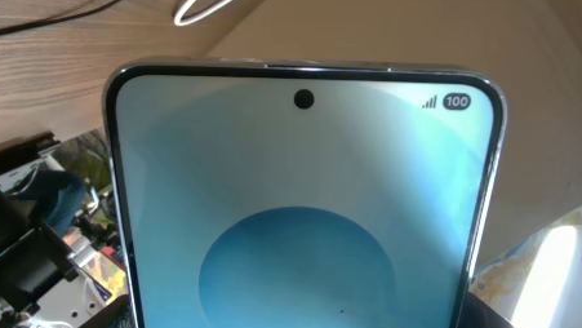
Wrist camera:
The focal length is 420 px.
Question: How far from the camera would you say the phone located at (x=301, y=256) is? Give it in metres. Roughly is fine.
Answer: Around 0.09 m.

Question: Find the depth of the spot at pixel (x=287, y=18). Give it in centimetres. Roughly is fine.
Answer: Around 86 cm.

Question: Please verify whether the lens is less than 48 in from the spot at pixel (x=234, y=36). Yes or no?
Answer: Yes.

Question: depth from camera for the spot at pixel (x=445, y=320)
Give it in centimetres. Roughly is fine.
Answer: Around 9 cm.

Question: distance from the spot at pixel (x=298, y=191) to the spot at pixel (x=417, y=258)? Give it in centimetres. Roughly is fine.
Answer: Around 3 cm.

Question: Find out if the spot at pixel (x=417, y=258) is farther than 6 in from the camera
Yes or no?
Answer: No.

